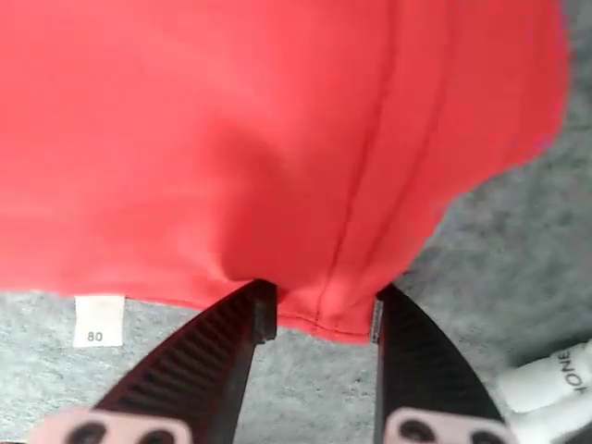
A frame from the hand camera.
(1) So how far away from us is the point at column 111, row 18 in this picture?
Solution: Approx. 2.9 in
(2) If I'm looking through this camera, how far away is the point at column 197, row 244?
Solution: Approx. 4.4 in
(3) Give the depth of the point at column 555, row 427 relative to the camera.
Solution: Approx. 4.9 in
(4) Camera-to-point at column 339, row 150 range?
Solution: Approx. 3.3 in
(5) Along the viewing direction, how far away is the point at column 498, row 53?
Solution: Approx. 2.6 in
(6) Give me the depth of the point at column 245, row 62.
Solution: Approx. 2.9 in
(7) i need the depth for the point at column 55, row 34
Solution: Approx. 3.0 in
